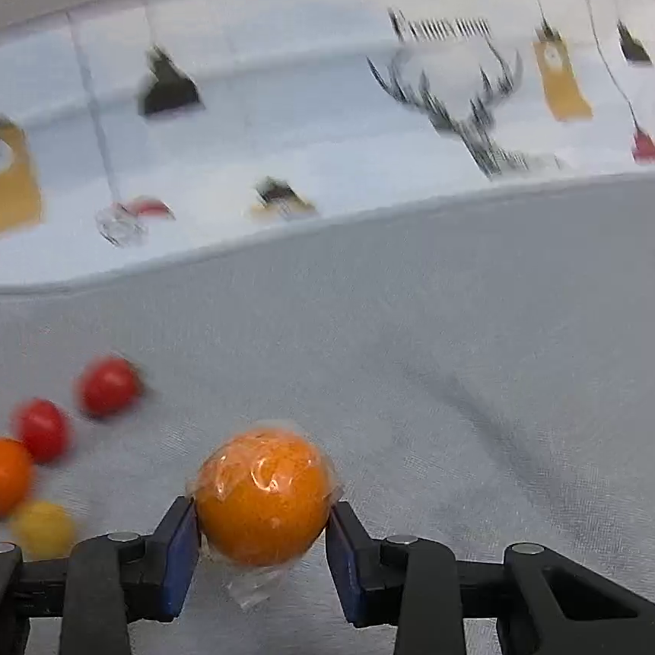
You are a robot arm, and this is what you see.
What's the orange located at (263, 491)'s width?
(a) 0.031 metres
(b) 0.008 metres
(c) 0.016 metres
(d) 0.004 metres
Answer: a
Compute the depth of the orange located at (263, 491) in camera coordinates.
(a) 0.266 metres
(b) 0.123 metres
(c) 0.181 metres
Answer: b
